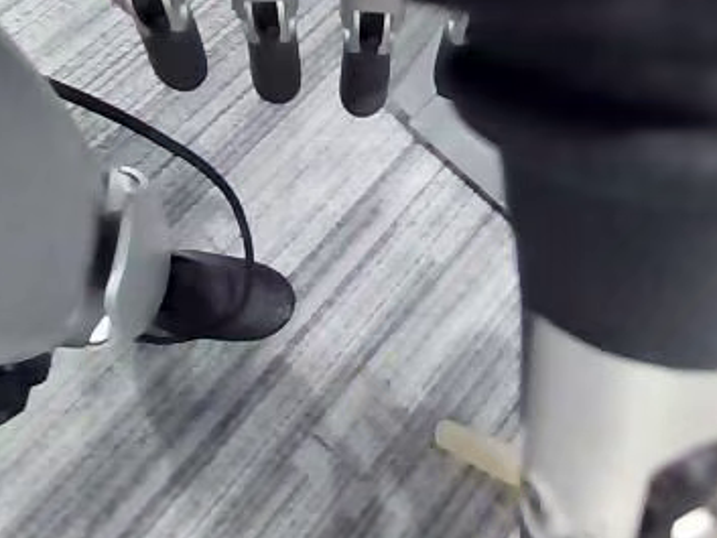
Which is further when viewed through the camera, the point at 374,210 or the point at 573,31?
the point at 374,210

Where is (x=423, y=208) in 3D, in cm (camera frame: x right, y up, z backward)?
(6.2, 5.9, -58.3)

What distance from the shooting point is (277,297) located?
19.77 inches

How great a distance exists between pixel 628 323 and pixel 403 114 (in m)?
0.529

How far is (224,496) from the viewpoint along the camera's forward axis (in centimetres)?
51.0

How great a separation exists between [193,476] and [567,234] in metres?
0.499

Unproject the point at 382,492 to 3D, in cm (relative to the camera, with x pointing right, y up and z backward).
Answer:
(2.0, -18.7, -54.2)

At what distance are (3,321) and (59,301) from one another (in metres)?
0.027

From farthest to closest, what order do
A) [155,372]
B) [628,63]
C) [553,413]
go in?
1. [155,372]
2. [553,413]
3. [628,63]

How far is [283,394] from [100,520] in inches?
6.38

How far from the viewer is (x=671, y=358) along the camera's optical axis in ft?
0.211

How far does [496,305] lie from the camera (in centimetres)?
58.8

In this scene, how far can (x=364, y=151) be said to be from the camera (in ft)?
1.894

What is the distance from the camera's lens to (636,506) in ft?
0.271

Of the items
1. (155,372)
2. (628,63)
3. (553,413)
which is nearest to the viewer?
(628,63)

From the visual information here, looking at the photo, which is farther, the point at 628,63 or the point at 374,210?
the point at 374,210

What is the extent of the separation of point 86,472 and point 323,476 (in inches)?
7.29

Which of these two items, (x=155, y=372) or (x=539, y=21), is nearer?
(x=539, y=21)

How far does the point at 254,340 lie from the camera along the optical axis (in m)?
0.517

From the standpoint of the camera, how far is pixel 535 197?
0.198 feet

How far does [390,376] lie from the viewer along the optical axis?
55.6 cm

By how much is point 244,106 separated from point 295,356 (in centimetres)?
23.0

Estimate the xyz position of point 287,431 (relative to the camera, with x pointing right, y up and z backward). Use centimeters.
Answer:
(-6.0, -13.4, -52.8)
